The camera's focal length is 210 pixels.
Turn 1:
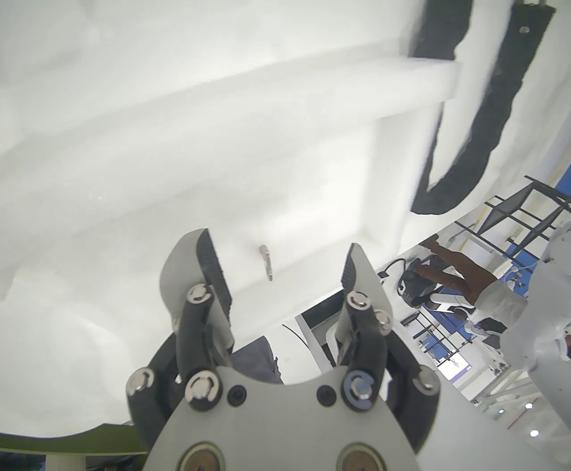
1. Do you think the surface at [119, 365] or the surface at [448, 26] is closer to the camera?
The surface at [448, 26].
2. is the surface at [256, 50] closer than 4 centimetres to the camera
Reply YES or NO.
NO.
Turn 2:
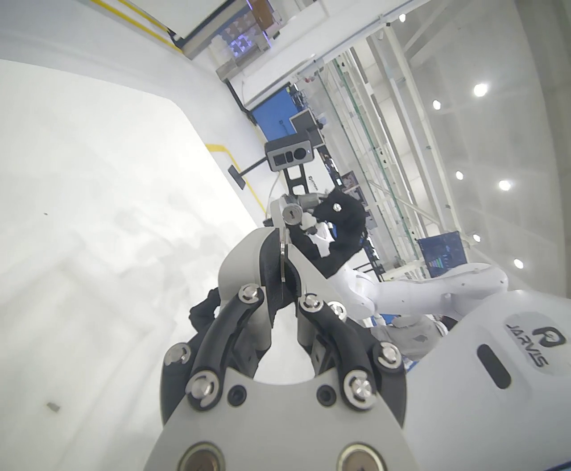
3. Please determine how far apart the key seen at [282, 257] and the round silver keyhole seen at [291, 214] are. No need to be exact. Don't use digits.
Eight centimetres.
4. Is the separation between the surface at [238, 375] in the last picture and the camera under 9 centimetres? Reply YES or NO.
YES.
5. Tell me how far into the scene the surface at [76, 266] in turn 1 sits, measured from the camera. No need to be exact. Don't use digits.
Twelve centimetres.
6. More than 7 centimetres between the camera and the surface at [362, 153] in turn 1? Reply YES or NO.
YES.
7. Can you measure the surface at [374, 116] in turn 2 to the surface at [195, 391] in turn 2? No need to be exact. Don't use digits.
Five hundred fifty-nine centimetres.
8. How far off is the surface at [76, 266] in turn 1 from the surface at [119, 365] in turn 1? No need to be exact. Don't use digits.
Twelve centimetres.
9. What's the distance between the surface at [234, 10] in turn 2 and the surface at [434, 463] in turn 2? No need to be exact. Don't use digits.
Four hundred six centimetres.
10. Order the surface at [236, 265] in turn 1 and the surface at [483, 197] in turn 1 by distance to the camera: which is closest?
The surface at [236, 265] in turn 1.
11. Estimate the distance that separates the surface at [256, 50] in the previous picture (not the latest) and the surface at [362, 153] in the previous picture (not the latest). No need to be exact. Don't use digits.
Ten centimetres.
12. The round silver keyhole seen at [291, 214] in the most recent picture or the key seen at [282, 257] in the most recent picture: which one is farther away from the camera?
The round silver keyhole.
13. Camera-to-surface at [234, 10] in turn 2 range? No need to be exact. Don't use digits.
Two hundred fifty-one centimetres.
